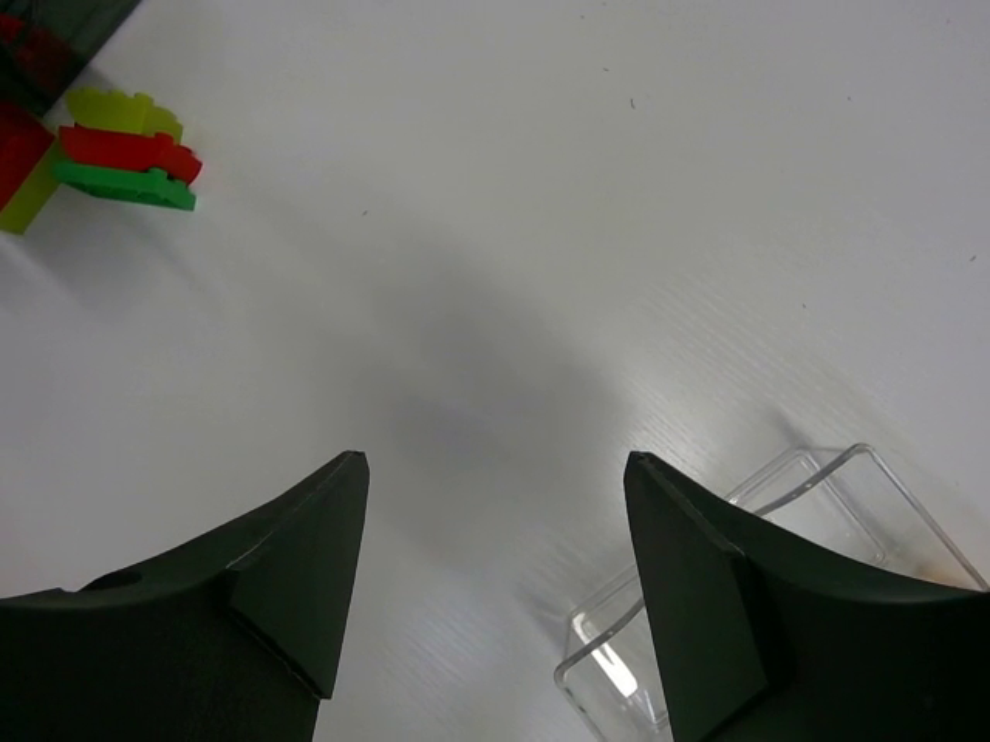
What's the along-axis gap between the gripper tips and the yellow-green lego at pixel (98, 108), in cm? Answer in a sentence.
The yellow-green lego at pixel (98, 108) lies ahead of the gripper tips, along the gripper axis, by 23.9 cm.
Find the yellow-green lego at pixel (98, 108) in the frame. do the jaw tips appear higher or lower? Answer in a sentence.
The jaw tips are lower in the frame.
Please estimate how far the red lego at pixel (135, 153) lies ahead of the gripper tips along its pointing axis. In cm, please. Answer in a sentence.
The approach-axis offset between the TCP and the red lego at pixel (135, 153) is 21.8 cm.
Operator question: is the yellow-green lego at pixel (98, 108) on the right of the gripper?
no
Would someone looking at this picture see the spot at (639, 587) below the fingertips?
Yes.
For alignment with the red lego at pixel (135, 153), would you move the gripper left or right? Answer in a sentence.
With the gripper as reference, the red lego at pixel (135, 153) sits to the left.
